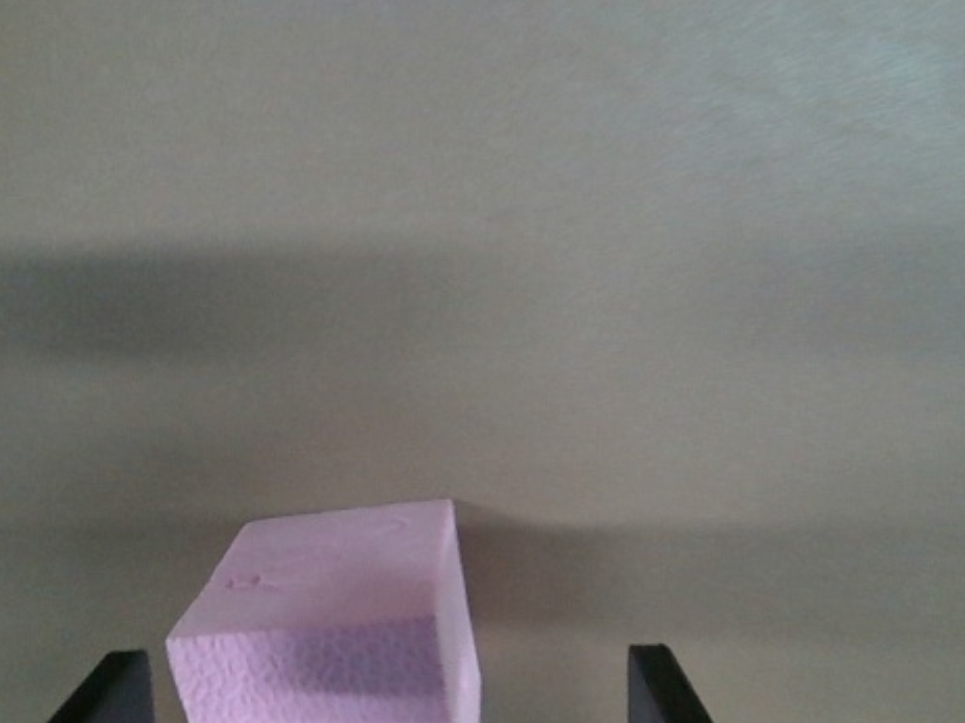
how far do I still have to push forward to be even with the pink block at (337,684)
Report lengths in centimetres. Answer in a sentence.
Measured along the approach axis, the fingertips are short of the pink block at (337,684) by 0.6 cm.
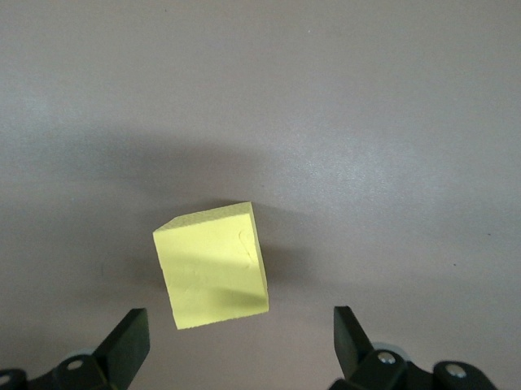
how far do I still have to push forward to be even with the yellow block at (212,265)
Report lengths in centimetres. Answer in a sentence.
Measured along the approach axis, the fingertips are short of the yellow block at (212,265) by 2.7 cm.
